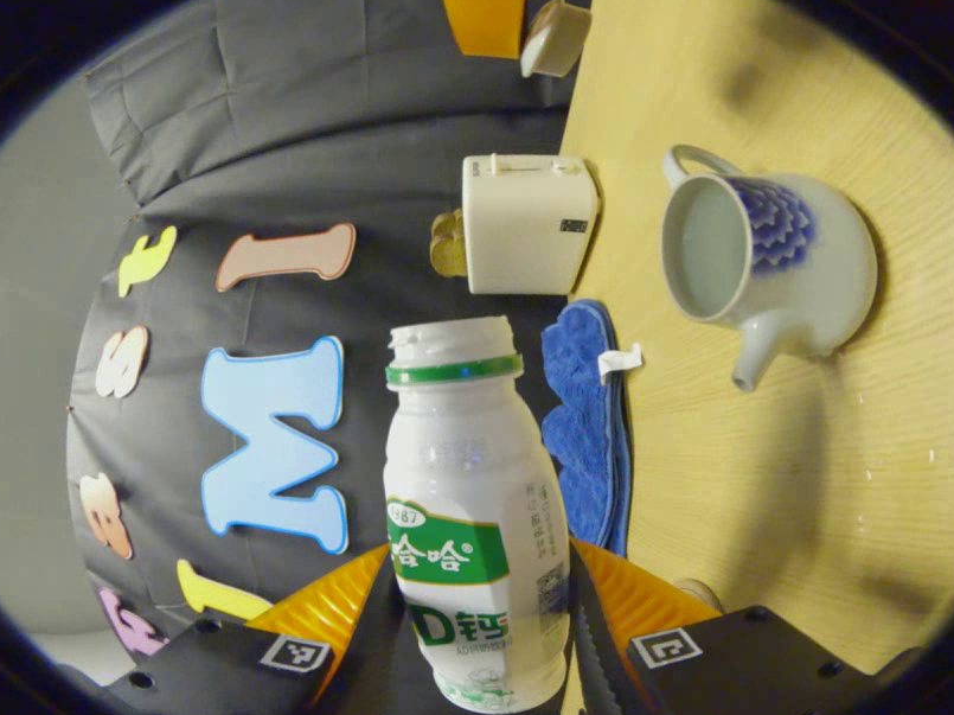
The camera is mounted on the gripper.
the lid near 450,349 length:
32 millimeters.
